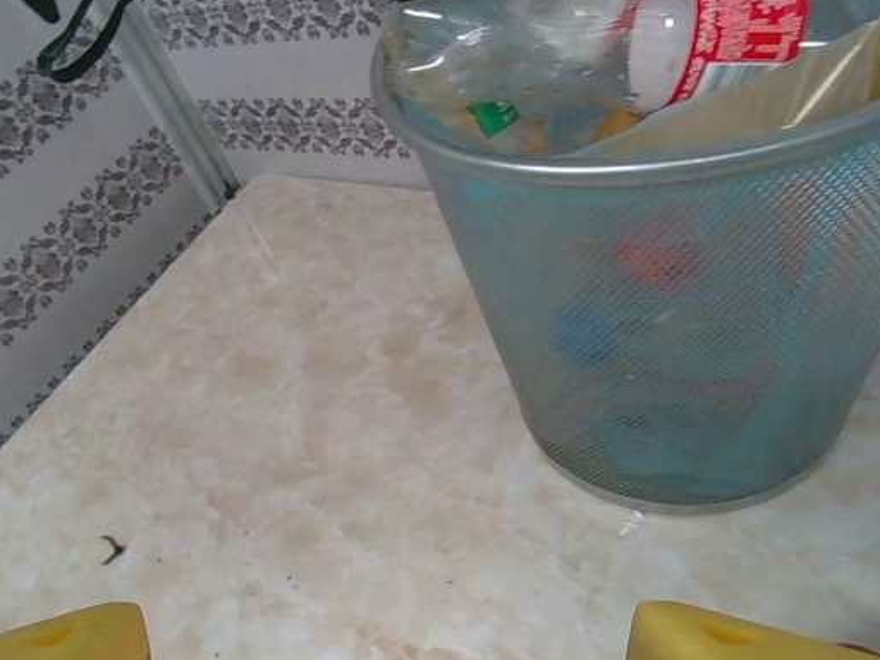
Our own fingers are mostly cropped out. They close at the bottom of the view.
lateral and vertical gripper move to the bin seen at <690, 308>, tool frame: 4.9 inches to the right, 0.8 inches down.
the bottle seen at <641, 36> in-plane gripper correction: 4.2 inches to the right, 3.1 inches up.
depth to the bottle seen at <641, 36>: 10.9 inches.
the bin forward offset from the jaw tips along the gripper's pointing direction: 7.5 inches.
